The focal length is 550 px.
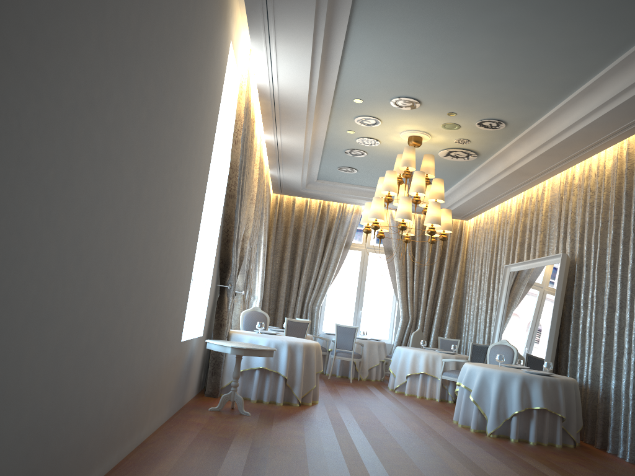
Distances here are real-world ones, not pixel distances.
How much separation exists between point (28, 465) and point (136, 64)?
2.11 m

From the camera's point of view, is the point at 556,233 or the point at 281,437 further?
the point at 556,233

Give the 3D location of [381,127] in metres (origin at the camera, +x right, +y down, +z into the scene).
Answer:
(1.03, -1.78, 8.84)

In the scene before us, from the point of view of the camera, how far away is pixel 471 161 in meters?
9.95

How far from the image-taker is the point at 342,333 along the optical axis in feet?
36.2

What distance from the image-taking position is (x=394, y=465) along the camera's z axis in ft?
15.9

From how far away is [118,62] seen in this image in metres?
2.84

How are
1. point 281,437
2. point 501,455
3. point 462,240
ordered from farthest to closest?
point 462,240 → point 501,455 → point 281,437

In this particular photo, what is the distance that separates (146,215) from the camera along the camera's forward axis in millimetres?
3716

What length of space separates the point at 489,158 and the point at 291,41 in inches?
198

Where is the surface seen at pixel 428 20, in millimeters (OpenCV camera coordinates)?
(1132, -2223, 5624)

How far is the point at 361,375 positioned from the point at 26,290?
9.98 m

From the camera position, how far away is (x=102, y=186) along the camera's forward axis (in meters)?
2.86

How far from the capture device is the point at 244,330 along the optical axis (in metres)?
8.91

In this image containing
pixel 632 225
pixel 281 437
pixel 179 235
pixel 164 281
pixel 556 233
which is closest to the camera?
pixel 164 281

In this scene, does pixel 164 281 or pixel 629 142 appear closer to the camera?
pixel 164 281

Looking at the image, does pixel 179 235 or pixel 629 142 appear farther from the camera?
pixel 629 142

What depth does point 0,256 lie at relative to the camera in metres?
1.97

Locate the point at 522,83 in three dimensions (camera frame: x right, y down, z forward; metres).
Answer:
(2.50, -1.89, 6.70)

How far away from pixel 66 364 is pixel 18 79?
56.2 inches

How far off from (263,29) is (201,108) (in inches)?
51.1

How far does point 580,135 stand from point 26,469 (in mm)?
7335

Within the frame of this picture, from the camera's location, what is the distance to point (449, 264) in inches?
538
